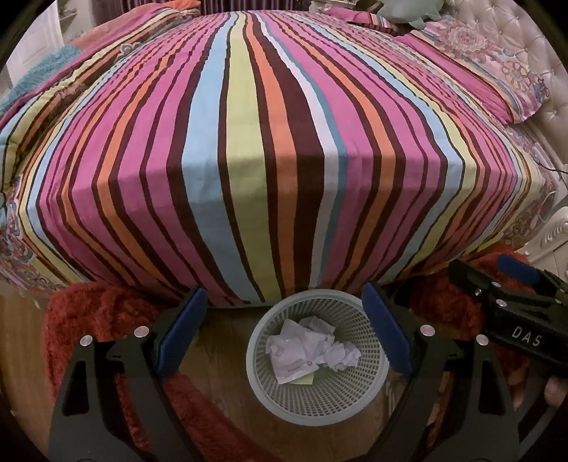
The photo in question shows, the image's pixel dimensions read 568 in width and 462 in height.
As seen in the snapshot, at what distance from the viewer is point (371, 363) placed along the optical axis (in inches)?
13.01

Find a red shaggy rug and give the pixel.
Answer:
(89, 320)

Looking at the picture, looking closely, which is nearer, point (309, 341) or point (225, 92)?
point (225, 92)

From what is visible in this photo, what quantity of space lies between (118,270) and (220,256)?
15.8 cm

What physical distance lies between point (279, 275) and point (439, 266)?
37.3cm

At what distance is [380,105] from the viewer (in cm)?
19.5

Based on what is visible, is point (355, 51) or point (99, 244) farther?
point (355, 51)

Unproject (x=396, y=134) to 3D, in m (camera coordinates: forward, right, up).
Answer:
(0.181, 0.112, 0.096)

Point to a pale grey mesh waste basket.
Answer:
[369, 395]

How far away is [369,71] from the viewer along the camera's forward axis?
0.251 m

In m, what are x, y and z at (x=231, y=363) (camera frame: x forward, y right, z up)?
(0.477, -0.135, -0.339)

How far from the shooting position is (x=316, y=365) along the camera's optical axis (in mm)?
377

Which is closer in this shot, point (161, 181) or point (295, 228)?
point (161, 181)

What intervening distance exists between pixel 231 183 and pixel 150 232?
10.1 cm

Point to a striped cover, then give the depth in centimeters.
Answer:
[277, 142], 16.5 centimeters

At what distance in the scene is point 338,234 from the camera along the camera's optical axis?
0.233 metres

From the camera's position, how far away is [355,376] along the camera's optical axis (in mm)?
353

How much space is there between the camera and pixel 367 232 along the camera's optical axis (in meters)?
0.240

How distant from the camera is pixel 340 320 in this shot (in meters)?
0.433

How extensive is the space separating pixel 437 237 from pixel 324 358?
1.056 feet
